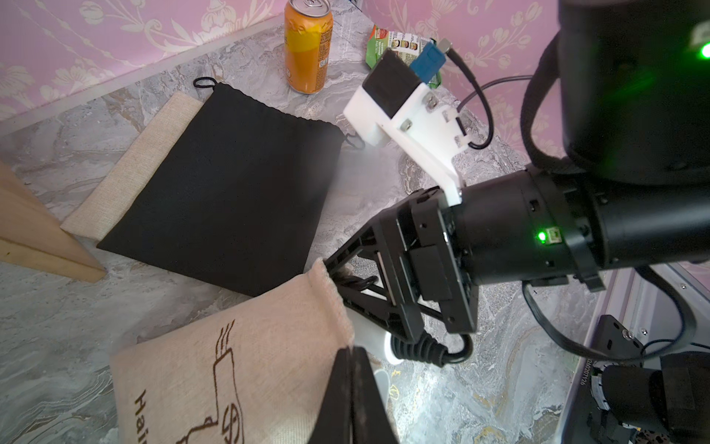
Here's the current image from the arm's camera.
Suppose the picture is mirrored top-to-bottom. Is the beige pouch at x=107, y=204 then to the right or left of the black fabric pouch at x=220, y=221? Left.
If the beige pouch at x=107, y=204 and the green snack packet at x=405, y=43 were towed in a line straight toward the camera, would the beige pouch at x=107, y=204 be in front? Yes.
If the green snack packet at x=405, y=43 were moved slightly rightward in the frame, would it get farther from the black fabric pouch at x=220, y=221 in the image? Yes.
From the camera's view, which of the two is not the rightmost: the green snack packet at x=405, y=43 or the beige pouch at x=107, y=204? The beige pouch.
